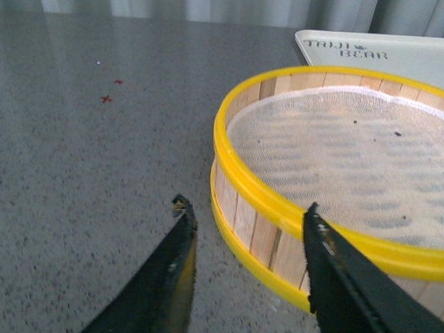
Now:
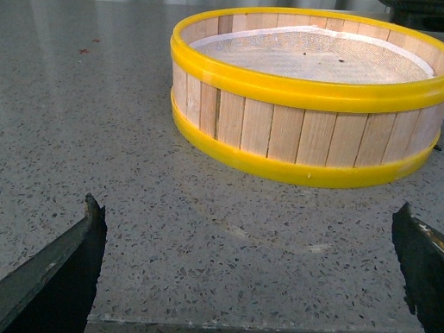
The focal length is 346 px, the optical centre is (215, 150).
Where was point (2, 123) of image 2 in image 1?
[24, 223]
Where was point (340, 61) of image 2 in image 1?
[397, 135]
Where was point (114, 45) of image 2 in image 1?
[138, 88]
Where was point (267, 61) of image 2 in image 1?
[315, 134]
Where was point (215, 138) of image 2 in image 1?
[270, 269]
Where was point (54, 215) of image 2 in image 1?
out of view
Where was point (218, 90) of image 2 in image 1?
[279, 229]
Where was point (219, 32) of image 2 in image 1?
[260, 97]
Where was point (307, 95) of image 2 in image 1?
[396, 264]
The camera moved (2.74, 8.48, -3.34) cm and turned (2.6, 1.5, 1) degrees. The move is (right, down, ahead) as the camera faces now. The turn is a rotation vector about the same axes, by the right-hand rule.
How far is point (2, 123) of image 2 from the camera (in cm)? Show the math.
Same point in image 1: (24, 223)
Lens distortion: small
With the camera's turn undone = (24, 223) rotated by (-2.6, -1.5, -1) degrees = (11, 244)
Shift in y = 244 − 123 = 121 px
Pixels from centre = 244 − 150 = 94 px
Depth = (focal length × move down − pixels from centre × move ahead) ÷ shift = (346 × 8.48 − 94 × (-3.34)) ÷ 121 = (2934.08 − (-313.96)) ÷ 121 = 3248.04 ÷ 121 = 26.8 cm
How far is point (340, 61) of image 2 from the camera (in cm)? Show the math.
Same point in image 1: (397, 135)
Lens distortion: small
With the camera's turn undone = (397, 135) rotated by (-2.6, -1.5, -1) degrees = (385, 148)
Shift in y = 148 − 61 = 87 px
Pixels from centre = 148 − 150 = -2 px
Depth = (focal length × move down − pixels from centre × move ahead) ÷ shift = (346 × 8.48 − (-2) × (-3.34)) ÷ 87 = (2934.08 − 6.68) ÷ 87 = 2927.4 ÷ 87 = 33.6 cm
